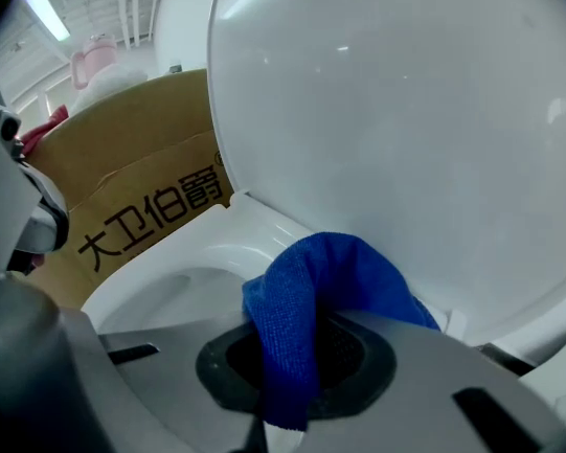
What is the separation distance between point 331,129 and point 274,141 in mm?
65

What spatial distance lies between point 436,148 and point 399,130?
0.021 meters

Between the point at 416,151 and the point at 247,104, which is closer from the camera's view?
the point at 416,151

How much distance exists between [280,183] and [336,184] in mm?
70

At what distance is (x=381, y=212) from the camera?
91 mm

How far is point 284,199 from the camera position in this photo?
0.569 ft

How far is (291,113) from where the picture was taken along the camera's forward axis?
0.108m

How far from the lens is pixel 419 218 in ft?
0.235

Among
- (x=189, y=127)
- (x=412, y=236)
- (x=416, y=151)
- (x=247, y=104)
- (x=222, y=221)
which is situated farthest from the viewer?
(x=189, y=127)

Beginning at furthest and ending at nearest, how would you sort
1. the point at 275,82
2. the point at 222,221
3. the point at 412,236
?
the point at 222,221, the point at 275,82, the point at 412,236

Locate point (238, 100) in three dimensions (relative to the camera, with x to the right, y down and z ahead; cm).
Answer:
(-5.3, -14.0, 14.8)

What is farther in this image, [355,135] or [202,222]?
[202,222]

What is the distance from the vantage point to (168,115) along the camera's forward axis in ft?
0.730

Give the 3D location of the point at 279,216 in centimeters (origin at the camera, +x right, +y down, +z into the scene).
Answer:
(-0.4, -1.3, 18.8)

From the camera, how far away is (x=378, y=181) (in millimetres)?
83

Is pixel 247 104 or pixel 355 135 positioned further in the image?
pixel 247 104

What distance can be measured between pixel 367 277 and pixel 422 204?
0.060 meters

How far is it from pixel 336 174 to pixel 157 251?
26.3 centimetres

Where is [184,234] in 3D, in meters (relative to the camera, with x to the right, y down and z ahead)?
(-0.150, 0.013, 0.223)

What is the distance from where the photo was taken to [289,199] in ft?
0.548

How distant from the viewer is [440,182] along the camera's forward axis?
2.13 inches

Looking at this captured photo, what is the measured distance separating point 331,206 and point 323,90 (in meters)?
0.085

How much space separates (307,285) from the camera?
0.278 ft
